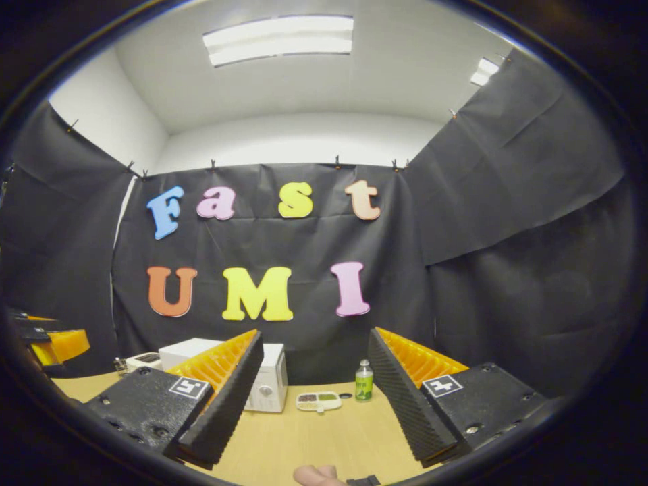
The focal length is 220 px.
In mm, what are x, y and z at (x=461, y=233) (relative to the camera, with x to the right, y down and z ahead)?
(622, -52, 831)

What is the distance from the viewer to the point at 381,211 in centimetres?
118.6

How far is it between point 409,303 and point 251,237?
898 millimetres

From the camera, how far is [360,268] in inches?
41.70

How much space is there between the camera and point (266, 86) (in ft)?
5.67

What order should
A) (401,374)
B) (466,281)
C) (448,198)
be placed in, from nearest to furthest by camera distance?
(401,374), (466,281), (448,198)

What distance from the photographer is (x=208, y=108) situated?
1803mm

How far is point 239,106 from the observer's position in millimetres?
1921

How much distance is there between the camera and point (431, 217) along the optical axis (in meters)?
1.04

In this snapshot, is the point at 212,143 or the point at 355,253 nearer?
the point at 355,253

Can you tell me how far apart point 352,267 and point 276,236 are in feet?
1.40

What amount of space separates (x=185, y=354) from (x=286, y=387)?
1.465ft

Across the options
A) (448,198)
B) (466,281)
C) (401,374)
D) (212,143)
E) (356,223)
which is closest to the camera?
(401,374)

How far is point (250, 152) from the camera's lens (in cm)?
182.0

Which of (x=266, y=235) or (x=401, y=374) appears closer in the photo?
(x=401, y=374)

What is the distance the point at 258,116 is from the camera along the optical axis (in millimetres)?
2104

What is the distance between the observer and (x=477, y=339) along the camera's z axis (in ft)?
2.11

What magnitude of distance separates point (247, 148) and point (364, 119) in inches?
55.15

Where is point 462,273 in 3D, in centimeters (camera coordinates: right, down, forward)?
(62.5, 15.1, 81.4)

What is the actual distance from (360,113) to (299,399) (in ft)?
9.72

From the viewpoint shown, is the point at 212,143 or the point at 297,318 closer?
the point at 297,318

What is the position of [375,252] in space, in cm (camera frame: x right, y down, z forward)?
(26.4, 5.6, 107.9)

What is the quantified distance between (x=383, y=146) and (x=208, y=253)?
1.96 metres
